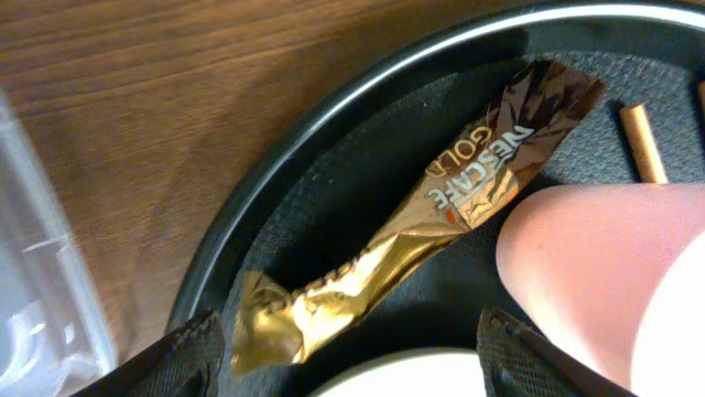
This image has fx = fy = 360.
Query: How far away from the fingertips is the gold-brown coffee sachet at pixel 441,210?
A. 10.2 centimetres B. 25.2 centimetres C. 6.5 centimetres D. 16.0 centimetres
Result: C. 6.5 centimetres
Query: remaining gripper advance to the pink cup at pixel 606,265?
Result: 0.9 centimetres.
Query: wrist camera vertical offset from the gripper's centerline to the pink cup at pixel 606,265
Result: Up: 1.3 centimetres.
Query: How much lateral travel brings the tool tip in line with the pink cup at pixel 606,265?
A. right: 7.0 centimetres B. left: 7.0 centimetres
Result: A. right: 7.0 centimetres
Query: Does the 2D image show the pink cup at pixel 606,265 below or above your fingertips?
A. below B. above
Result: B. above
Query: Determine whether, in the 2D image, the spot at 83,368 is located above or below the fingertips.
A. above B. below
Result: B. below
